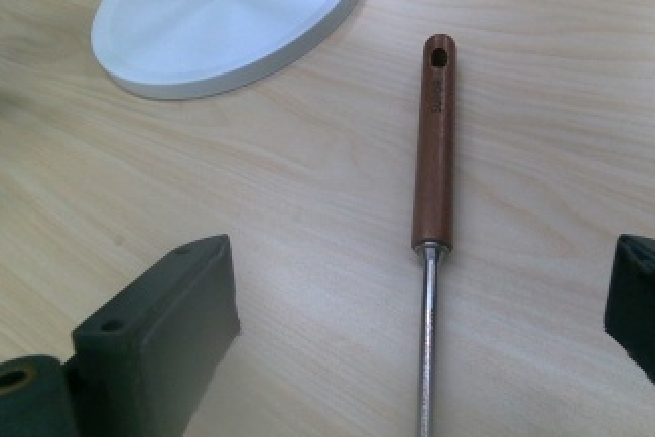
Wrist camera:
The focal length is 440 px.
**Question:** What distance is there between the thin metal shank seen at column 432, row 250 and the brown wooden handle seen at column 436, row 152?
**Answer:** 0.048 m

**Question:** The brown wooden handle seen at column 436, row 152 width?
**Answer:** 0.015 m

